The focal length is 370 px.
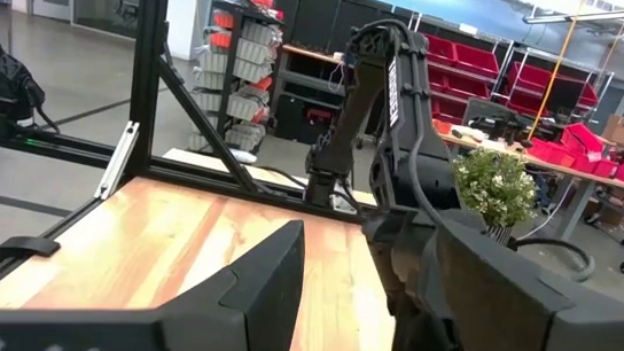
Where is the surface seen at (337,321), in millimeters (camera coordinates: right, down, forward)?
(32, 178, 450)

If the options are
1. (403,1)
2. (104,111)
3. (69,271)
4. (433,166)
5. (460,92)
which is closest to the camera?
(433,166)

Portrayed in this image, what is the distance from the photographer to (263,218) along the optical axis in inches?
25.20

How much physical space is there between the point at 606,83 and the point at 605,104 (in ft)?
0.990

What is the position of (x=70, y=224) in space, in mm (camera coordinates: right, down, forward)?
(-323, 65, 513)

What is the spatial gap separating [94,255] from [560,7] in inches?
171.31

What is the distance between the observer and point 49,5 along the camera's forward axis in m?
4.374

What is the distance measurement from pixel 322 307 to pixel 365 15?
10.967ft

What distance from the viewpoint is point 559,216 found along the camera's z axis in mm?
2699

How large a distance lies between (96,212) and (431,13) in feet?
12.365

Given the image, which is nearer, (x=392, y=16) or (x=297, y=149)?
(x=297, y=149)

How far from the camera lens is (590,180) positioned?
2105mm

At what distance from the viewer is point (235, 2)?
2.033 metres

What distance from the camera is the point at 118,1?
4455 millimetres

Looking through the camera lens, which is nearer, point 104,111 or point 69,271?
point 69,271

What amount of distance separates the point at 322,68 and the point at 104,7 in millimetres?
3002

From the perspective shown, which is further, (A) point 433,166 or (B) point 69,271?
(B) point 69,271

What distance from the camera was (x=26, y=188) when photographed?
1.770 meters

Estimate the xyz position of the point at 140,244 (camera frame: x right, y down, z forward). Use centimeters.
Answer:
(-22.7, 9.2, 50.5)

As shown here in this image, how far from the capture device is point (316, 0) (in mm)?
3320

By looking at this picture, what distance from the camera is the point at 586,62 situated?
3.588m

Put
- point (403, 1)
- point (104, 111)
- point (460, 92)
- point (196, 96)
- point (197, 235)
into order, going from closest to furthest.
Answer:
point (197, 235) → point (196, 96) → point (104, 111) → point (460, 92) → point (403, 1)

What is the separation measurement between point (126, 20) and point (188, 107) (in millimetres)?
4704
